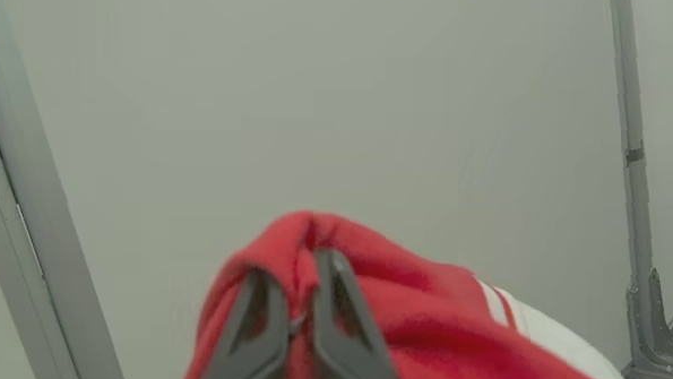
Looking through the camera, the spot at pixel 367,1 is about 0.649 m away.
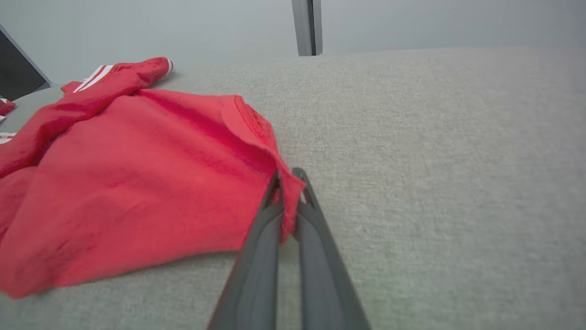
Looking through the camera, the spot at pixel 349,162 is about 0.151 m away.
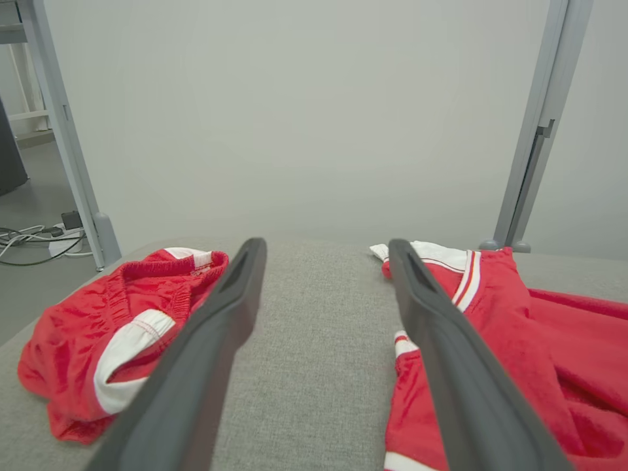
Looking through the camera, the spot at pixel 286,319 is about 0.299 m away.
